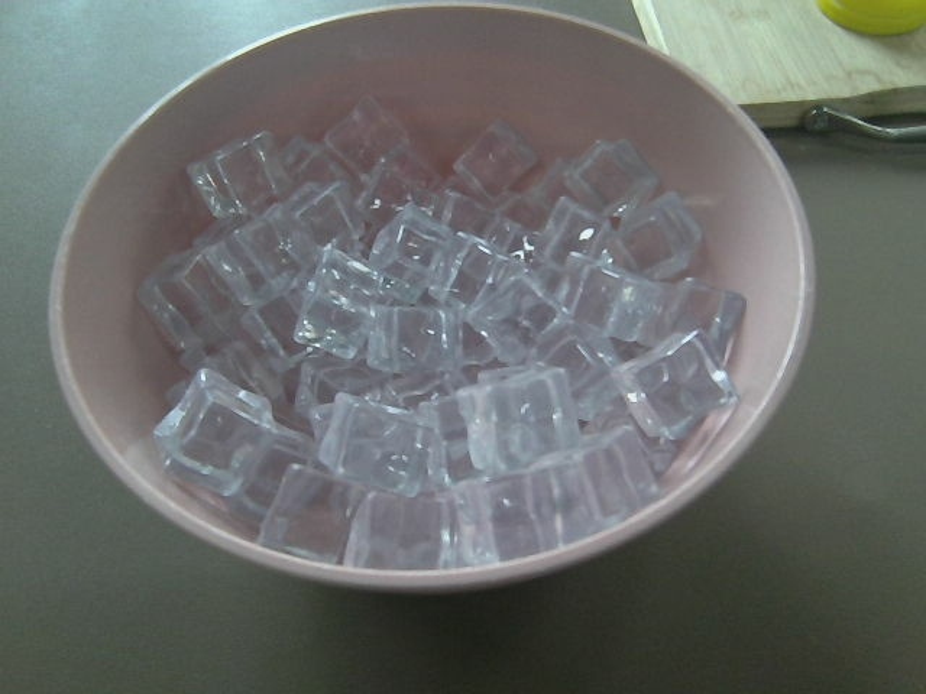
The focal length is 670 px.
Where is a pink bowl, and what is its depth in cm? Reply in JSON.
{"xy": [455, 68], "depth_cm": 24.2}
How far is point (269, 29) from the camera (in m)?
0.406
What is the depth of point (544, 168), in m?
0.257
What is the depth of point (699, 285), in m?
0.196
